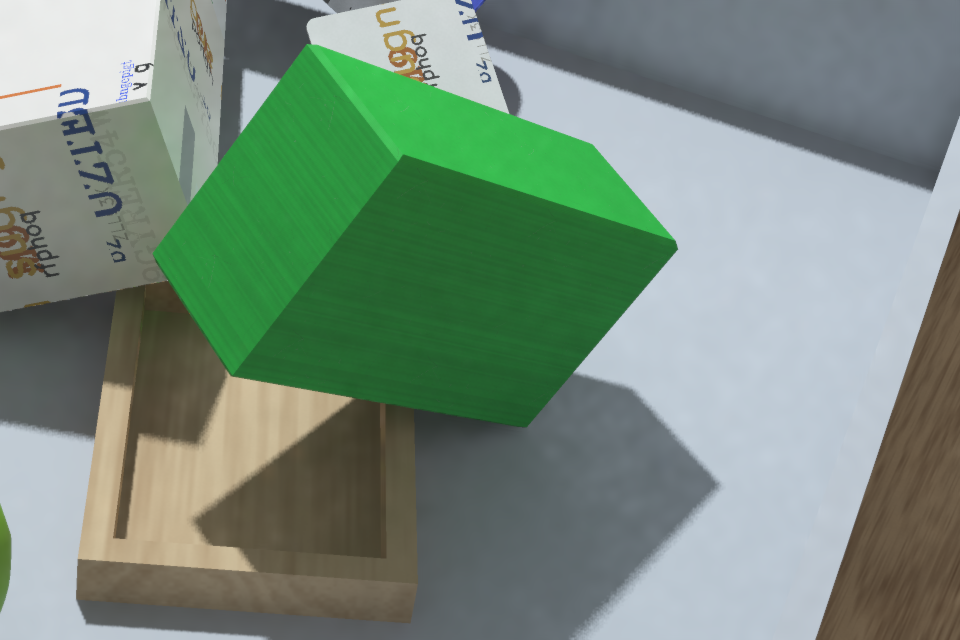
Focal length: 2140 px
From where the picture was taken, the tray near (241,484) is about 0.563 meters away.
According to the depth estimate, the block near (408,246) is 0.512 meters from the camera.
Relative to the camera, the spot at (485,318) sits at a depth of 0.551 meters.
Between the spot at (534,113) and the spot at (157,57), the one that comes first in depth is the spot at (157,57).
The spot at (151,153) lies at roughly 0.559 meters from the camera.
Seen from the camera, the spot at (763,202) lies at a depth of 0.703 meters.
